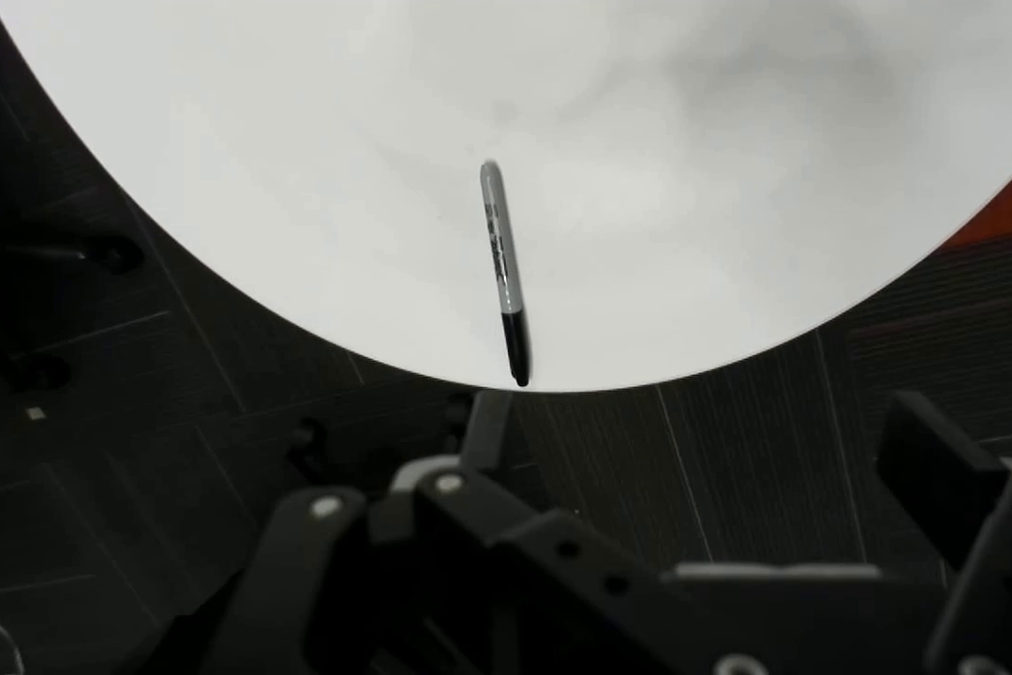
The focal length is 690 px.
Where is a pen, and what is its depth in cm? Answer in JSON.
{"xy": [490, 174], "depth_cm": 37.6}
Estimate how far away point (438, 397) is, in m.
1.336
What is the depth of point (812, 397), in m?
1.222
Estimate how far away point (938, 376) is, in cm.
116.8
